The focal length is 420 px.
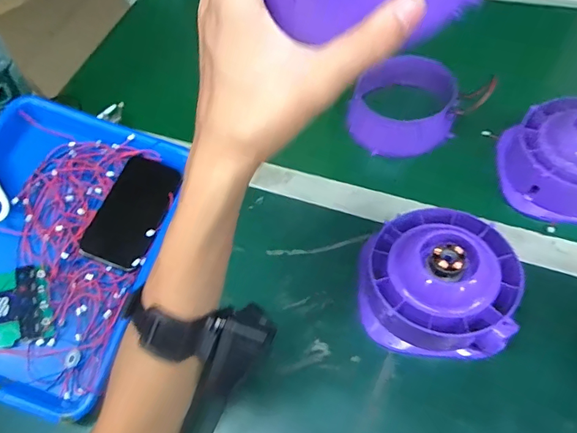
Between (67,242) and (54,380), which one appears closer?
(54,380)

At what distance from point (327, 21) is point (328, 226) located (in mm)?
302

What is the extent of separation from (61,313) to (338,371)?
0.290 metres

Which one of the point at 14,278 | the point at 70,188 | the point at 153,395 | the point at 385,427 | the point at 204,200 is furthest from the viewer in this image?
the point at 70,188

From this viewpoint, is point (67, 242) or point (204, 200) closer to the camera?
point (204, 200)

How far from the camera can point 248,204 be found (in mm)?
502

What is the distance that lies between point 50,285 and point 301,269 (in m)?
0.272

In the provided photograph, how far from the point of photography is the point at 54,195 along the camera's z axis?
0.474 m

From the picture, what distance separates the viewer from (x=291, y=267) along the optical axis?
1.500ft

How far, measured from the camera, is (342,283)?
1.475 feet

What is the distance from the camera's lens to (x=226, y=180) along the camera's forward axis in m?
0.239

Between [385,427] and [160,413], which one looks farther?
[385,427]

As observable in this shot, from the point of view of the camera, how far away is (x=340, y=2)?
21.6cm

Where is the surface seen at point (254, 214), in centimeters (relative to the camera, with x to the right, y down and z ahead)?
(-4.1, -0.1, 49.5)

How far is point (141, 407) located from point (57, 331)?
179 mm

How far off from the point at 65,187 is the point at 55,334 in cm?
17.5

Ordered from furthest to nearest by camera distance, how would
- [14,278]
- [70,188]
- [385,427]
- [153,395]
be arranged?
[70,188] > [14,278] > [385,427] > [153,395]

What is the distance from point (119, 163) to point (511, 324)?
449 mm

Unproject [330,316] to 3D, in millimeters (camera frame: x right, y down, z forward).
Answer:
(41, 102, 424)

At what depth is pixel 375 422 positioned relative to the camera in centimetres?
36.9

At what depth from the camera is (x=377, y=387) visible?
38.5 cm

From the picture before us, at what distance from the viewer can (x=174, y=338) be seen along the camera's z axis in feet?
0.910

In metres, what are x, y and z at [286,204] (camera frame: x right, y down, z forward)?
(-0.005, -0.013, 0.517)
